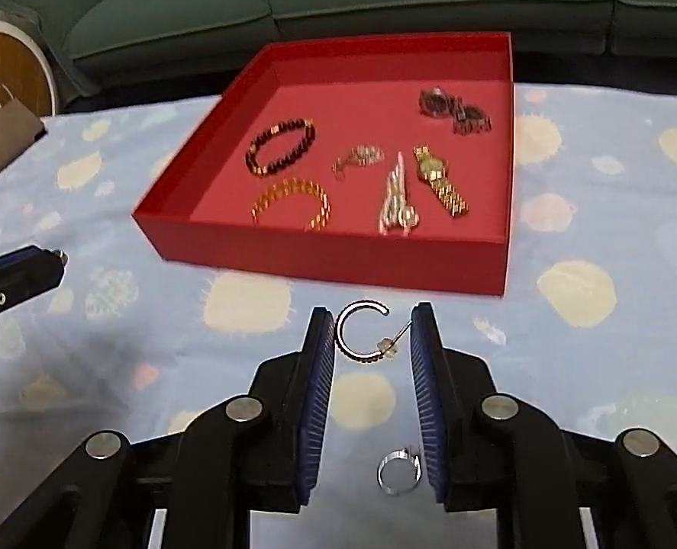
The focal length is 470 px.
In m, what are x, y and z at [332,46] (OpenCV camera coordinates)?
(-0.008, -0.212, 0.402)

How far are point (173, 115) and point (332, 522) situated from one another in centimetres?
44.1

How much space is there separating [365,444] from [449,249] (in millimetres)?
105

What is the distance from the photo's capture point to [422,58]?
385mm

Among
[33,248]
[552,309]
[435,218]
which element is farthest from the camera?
[435,218]

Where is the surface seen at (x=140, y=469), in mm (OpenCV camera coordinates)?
(-34, 35, 71)

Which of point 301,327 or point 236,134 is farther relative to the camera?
point 236,134

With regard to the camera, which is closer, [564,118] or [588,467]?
[588,467]

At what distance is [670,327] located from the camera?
0.21 metres

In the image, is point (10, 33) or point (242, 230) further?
point (10, 33)

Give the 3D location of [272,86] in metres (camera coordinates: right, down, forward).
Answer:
(-0.068, -0.187, 0.442)

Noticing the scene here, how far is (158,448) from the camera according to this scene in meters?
0.08

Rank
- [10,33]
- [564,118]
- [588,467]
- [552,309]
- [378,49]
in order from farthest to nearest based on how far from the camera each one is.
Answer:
[10,33] > [378,49] > [564,118] > [552,309] > [588,467]

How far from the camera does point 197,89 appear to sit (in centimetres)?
137.5

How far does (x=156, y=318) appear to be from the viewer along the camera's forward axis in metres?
0.30

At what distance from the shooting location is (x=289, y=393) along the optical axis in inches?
3.52

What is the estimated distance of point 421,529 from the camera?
0.19 metres

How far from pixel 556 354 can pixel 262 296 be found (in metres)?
0.17

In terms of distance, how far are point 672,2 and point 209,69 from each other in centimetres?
107.0

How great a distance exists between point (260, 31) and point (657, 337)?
3.174 feet

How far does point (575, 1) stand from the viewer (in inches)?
26.24

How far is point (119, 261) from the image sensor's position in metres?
0.35

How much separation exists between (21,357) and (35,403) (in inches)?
2.06
